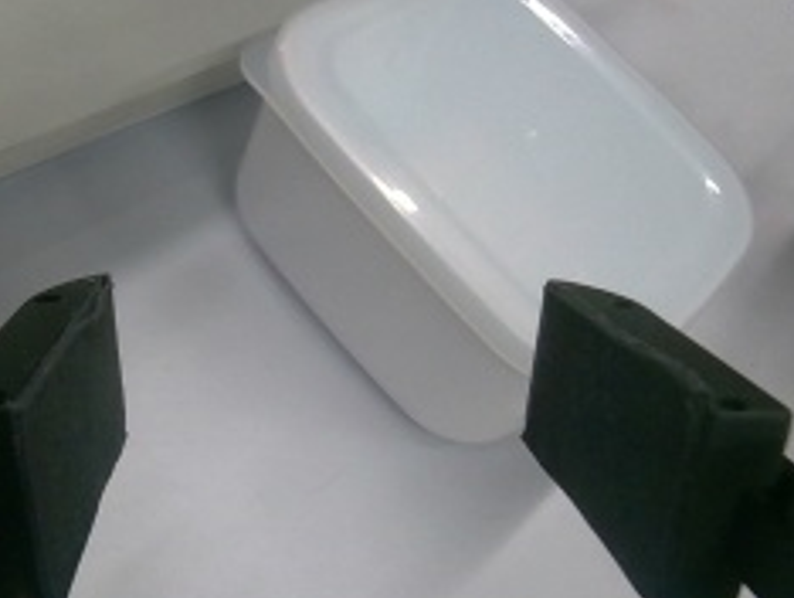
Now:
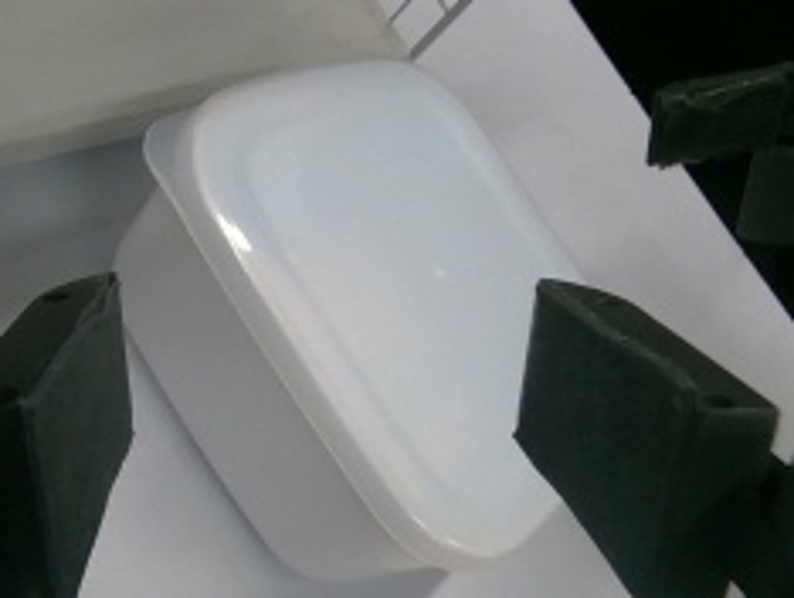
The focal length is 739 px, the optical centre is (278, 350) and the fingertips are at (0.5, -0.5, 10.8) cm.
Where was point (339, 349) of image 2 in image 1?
[444, 212]
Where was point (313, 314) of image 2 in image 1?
[416, 185]
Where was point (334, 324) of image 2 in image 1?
[437, 192]
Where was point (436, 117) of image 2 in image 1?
out of view
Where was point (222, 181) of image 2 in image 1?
[315, 84]
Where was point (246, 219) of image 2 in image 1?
[343, 113]
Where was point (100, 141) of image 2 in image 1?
[221, 85]
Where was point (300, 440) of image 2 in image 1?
[420, 304]
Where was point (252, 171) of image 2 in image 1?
[340, 69]
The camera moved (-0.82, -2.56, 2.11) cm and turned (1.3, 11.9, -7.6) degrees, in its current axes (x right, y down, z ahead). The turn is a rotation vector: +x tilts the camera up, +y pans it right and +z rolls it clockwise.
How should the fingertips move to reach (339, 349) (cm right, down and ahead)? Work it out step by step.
In image 1: (444, 212)
Lens distortion: small
Corrected for the turn = (444, 212) rotated by (-1.3, -11.9, 7.6) degrees = (303, 245)
Disparity in y = 245 − 349 = -104 px
Pixels from centre = 245 − 350 = -105 px
Depth = (focal length × move down − pixels from centre × move ahead) ÷ disparity = (739 × (-2.56) − (-105) × 2.11) ÷ (-104) = (-1891.84 − (-221.55)) ÷ (-104) = -1670.29 ÷ (-104) = 16.1 cm
Right of the camera = (x − centre x) × depth ÷ focal length = (339 − 278) × 16.1 ÷ 739 = 1.3 cm
Down from the camera = (y − centre y) × depth ÷ focal length = (349 − 350) × 16.1 ÷ 739 = 0.0 cm
From the fingertips = (right, down, depth) − fingertips = (1.3, 0.0, 16.1) − (0.5, -0.5, 10.8) = (0.8, 0.5, 5.3) cm
Between the fingers? no
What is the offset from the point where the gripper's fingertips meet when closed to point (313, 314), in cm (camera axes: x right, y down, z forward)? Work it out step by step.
In image 1: (416, 185)
Lens distortion: small
Corrected for the turn = (416, 185) rotated by (-1.3, -11.9, 7.6) degrees = (280, 215)
Disparity in y = 215 − 314 = -99 px
Pixels from centre = 215 − 350 = -135 px
Depth = (focal length × move down − pixels from centre × move ahead) ÷ disparity = (739 × (-2.56) − (-135) × 2.11) ÷ (-99) = (-1891.84 − (-284.85)) ÷ (-99) = -1606.99 ÷ (-99) = 16.2 cm
Right of the camera = (x − centre x) × depth ÷ focal length = (313 − 278) × 16.2 ÷ 739 = 0.8 cm
Down from the camera = (y − centre y) × depth ÷ focal length = (314 − 350) × 16.2 ÷ 739 = -0.8 cm
From the fingertips = (right, down, depth) − fingertips = (0.8, -0.8, 16.2) − (0.5, -0.5, 10.8) = (0.3, -0.3, 5.4) cm
Between the fingers? no
